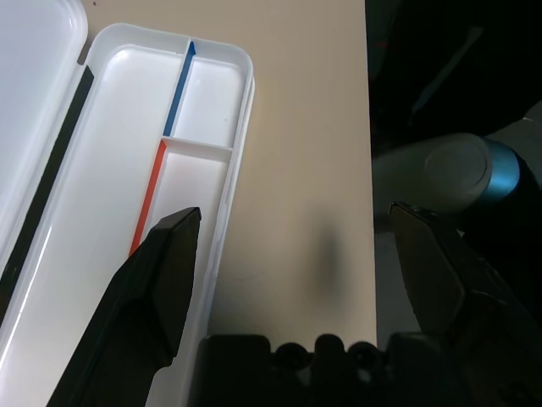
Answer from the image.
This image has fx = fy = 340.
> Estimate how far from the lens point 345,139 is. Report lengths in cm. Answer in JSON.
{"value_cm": 19.5}
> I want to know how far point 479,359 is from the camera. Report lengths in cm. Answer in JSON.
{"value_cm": 7.4}
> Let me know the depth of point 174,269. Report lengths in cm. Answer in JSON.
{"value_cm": 9.4}
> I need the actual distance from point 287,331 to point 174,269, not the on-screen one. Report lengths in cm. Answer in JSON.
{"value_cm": 8.6}
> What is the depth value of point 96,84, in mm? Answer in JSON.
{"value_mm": 181}
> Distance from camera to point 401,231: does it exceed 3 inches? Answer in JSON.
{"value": true}
